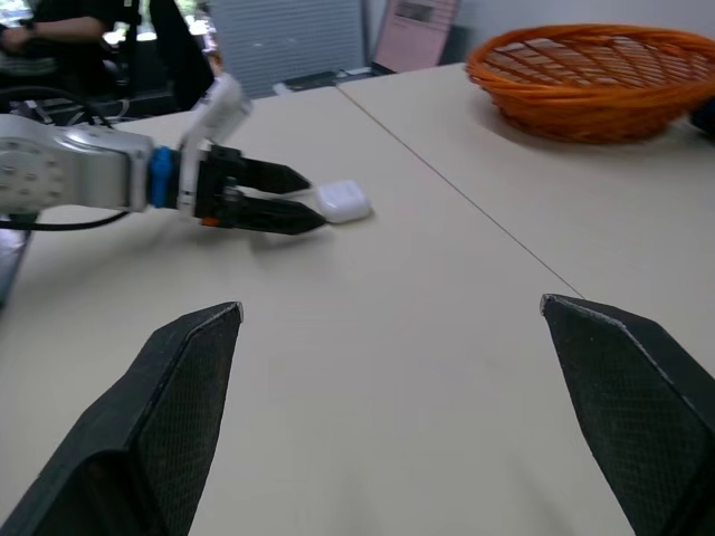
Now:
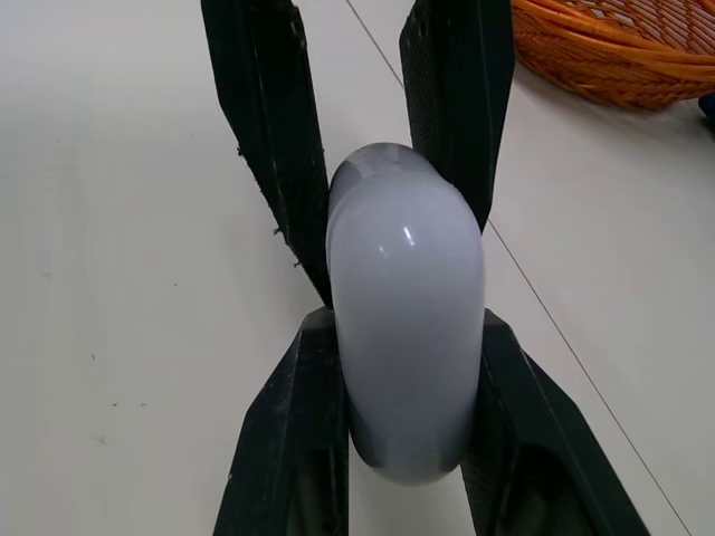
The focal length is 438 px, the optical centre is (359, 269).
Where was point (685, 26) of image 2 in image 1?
[660, 71]
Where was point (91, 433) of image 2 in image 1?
[259, 387]
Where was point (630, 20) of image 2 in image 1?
[613, 79]
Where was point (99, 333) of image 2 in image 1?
[254, 337]
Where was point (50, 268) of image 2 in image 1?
hidden
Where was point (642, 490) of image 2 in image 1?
hidden
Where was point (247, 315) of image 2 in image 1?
[342, 318]
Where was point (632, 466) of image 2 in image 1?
hidden
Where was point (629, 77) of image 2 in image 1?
[608, 117]
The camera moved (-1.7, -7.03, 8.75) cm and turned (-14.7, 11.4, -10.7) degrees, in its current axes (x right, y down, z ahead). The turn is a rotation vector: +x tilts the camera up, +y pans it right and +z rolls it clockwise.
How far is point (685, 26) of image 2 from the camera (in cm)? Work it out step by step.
In image 1: (660, 71)
Lens distortion: small
Corrected for the turn = (660, 71) rotated by (14.7, -11.4, 10.7) degrees = (617, 8)
Parallax in x = 617 − 685 = -68 px
Pixels from centre = 617 − 359 = 258 px
Depth = (focal length × move right − pixels from centre × move ahead) / parallax = (438 × (-1.7) − 258 × 8.75) / (-68) = (-744.6 − 2257.5) / (-68) = -3002.1 / (-68) = 44.1 cm
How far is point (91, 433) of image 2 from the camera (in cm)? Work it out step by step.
In image 1: (259, 387)
Lens distortion: small
Corrected for the turn = (259, 387) rotated by (14.7, -11.4, 10.7) degrees = (155, 247)
Parallax in y = 247 − 433 = -186 px
Pixels from centre = 247 − 269 = -22 px
Depth = (focal length × move down − pixels from centre × move ahead) / parallax = (438 × (-7.03) − (-22) × 8.75) / (-186) = (-3079.14 − (-192.5)) / (-186) = -2886.64 / (-186) = 15.5 cm
